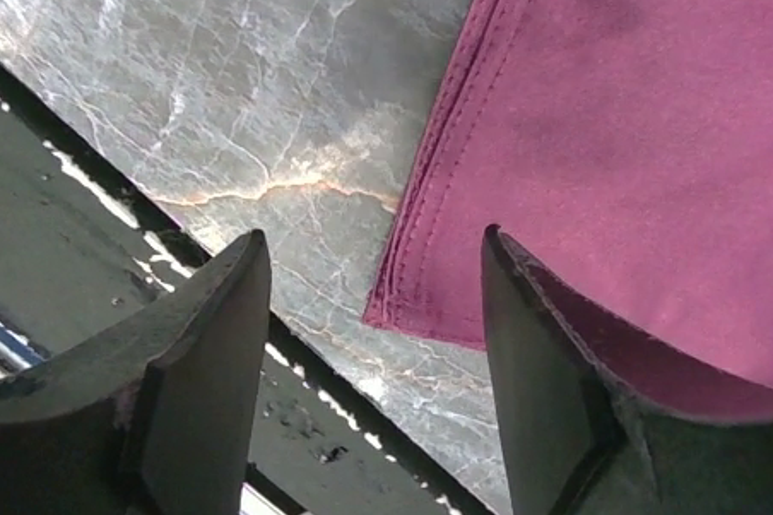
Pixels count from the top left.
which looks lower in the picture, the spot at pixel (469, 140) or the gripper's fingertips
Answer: The gripper's fingertips
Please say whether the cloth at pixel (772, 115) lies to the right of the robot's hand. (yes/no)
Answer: Yes
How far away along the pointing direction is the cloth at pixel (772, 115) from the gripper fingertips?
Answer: ~1.0in
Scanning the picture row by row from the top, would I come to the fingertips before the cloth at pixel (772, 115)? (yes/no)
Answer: No
